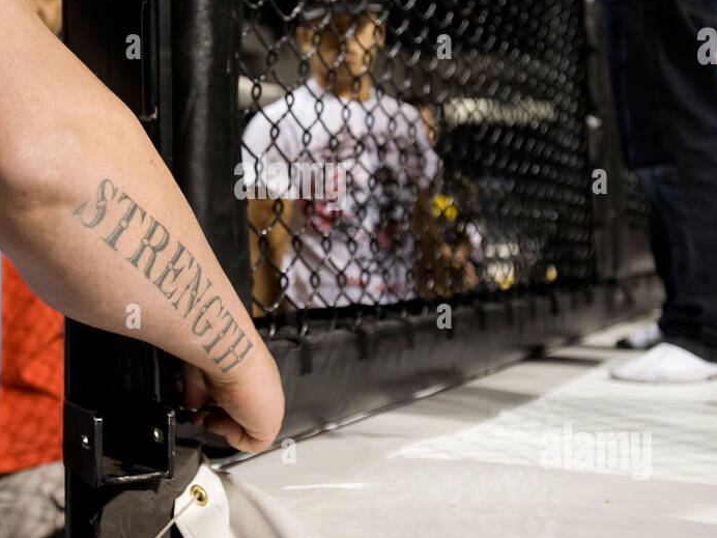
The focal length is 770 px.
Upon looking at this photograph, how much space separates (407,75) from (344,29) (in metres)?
0.36

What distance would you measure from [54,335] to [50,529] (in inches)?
13.5

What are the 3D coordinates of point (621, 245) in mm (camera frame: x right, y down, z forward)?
(867, -83, 2641)

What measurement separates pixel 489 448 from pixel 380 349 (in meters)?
0.25

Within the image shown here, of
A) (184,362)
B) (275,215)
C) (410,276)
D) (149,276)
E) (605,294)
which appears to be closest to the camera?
(149,276)

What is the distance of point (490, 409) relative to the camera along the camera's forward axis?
140cm

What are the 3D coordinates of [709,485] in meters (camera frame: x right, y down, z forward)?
(0.42, 0.26, 0.98)

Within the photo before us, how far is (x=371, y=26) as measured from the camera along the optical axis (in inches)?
79.9

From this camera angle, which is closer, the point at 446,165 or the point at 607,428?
the point at 607,428

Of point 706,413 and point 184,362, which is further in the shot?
point 706,413

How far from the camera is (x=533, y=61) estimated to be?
7.38 ft

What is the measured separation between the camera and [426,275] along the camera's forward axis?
2.08m

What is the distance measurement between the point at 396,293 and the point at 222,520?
3.11 feet

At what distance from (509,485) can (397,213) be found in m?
1.18

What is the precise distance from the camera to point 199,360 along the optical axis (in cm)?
71

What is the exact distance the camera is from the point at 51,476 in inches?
53.0

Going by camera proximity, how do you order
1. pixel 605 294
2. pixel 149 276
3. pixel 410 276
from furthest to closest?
pixel 605 294, pixel 410 276, pixel 149 276

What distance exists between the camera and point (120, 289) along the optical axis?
62 centimetres

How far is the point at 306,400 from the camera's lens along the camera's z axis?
1134 mm

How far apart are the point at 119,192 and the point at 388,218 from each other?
1.39 metres

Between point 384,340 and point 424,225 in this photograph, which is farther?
point 424,225

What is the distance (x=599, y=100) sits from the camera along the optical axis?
2.54m

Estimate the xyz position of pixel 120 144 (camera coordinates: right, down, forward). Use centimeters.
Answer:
(-19, -10, 60)
